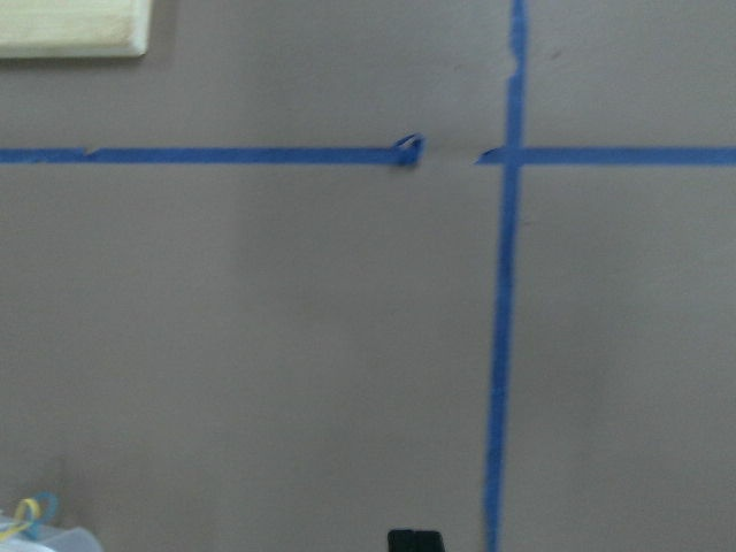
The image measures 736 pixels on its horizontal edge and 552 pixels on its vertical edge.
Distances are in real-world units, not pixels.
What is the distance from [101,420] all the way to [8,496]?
78 mm

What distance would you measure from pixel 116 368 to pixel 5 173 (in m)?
0.148

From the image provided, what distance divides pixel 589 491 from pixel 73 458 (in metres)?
0.302

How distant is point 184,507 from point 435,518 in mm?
147

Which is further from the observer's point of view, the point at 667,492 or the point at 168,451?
the point at 168,451

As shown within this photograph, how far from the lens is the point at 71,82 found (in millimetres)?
340

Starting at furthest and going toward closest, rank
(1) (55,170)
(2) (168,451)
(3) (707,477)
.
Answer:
(1) (55,170) > (2) (168,451) > (3) (707,477)

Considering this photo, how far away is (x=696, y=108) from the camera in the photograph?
29.1 centimetres

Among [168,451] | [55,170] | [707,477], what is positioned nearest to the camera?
[707,477]

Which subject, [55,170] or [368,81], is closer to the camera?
[368,81]

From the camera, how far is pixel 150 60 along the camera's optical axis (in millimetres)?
334

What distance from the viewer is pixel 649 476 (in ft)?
0.929

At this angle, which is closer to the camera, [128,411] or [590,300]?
[590,300]

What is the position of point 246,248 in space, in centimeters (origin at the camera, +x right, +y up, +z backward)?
(-7.4, 1.5, -31.9)

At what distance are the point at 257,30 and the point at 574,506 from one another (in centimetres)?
33.1

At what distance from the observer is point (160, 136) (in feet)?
1.084

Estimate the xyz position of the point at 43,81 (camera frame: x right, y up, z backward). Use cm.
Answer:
(-21.1, 12.5, -34.3)

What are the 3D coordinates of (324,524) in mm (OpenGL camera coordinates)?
(-25, -143, -303)

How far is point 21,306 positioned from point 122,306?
0.069 meters

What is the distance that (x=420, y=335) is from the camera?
303mm

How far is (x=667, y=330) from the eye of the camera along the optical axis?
0.940 ft

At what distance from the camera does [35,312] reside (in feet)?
1.095

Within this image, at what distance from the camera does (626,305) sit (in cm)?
29.0
